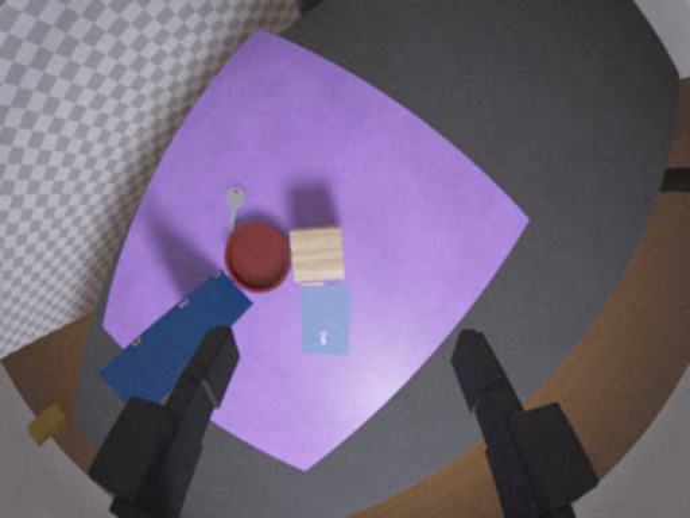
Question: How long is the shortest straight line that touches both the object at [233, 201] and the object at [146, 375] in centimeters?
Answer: 4.4 cm

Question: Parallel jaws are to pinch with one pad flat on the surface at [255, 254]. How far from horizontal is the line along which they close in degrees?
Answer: 90°

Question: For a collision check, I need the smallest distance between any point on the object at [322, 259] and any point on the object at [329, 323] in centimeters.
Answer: 1.3 cm

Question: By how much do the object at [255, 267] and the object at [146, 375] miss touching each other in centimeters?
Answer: 0.8 cm

